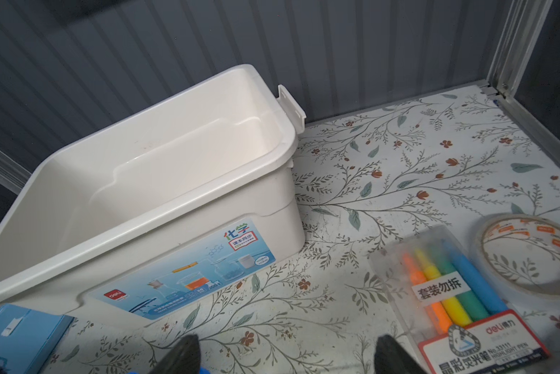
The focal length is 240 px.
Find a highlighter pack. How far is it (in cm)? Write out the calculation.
Pixel: (452, 284)
Opposite edges: (411, 345), (487, 282)
Size in pixels = √((487 - 411)² + (345 - 282)²) = 99 px
Real size ≈ 9.5 cm
Distance = focal length · real size / size in pixels = 240 · 9.5 / 99 = 23.0 cm
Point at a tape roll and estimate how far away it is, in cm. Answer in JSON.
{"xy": [535, 257], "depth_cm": 25.4}
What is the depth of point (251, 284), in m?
0.332
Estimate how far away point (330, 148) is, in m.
0.455
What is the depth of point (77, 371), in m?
0.326
